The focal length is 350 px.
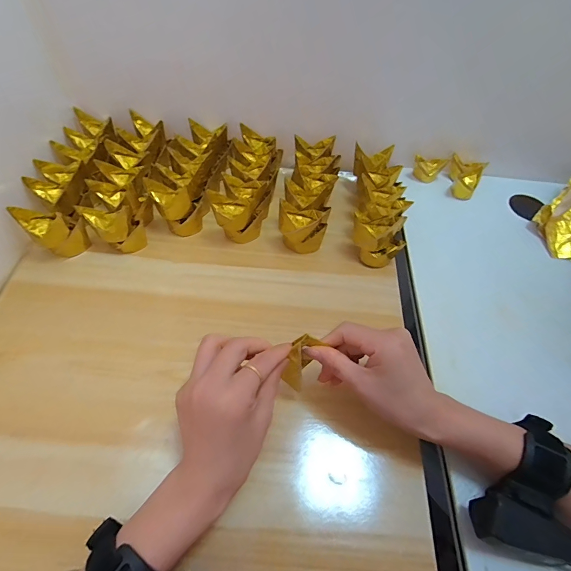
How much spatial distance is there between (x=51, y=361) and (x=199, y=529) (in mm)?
225

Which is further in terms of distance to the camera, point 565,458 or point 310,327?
point 310,327

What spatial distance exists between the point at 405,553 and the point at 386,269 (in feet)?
0.950

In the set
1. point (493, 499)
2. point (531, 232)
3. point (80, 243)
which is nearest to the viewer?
point (493, 499)

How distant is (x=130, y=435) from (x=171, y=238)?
23.9cm

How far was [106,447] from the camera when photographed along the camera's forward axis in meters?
0.312

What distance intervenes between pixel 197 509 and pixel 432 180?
20.35 inches

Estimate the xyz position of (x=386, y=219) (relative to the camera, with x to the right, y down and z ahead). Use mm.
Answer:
(125, -81, 438)

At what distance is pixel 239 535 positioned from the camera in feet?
0.927

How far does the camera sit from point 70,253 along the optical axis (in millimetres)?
431

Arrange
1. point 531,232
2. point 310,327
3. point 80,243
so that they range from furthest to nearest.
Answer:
point 531,232 > point 80,243 > point 310,327

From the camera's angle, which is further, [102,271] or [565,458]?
[102,271]

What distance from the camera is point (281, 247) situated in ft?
1.516

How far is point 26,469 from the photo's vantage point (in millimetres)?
298

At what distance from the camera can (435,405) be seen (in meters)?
0.283

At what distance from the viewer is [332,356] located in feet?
0.963

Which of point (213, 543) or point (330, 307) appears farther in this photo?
point (330, 307)

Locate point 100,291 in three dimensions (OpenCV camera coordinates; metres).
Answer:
(-0.209, 0.006, 0.402)

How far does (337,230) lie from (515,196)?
291mm

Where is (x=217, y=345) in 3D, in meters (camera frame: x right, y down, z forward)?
(-0.053, 0.048, 0.279)

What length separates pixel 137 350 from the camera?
1.206 ft

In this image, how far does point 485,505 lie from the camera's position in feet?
0.869

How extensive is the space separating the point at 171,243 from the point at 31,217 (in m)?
0.151
